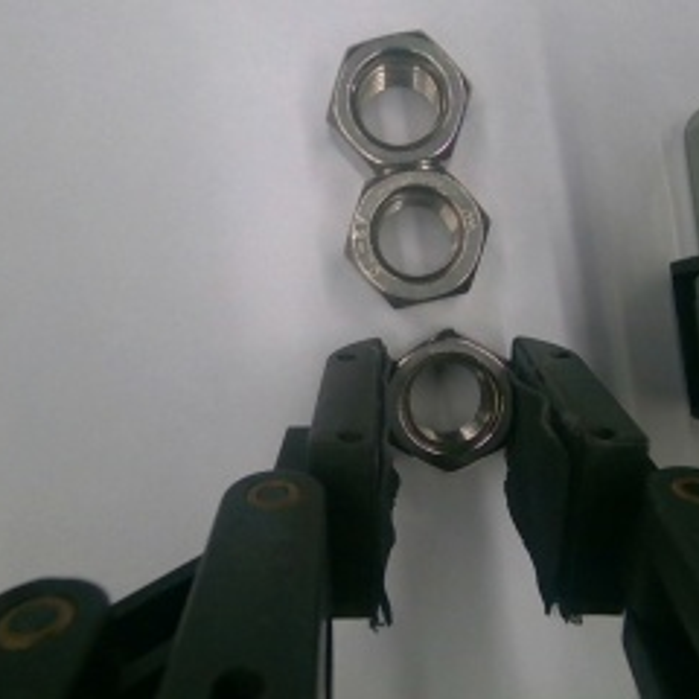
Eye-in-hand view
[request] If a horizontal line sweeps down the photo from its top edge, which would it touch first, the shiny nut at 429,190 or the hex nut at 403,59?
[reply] the hex nut
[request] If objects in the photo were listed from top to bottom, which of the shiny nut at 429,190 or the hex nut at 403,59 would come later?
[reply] the shiny nut
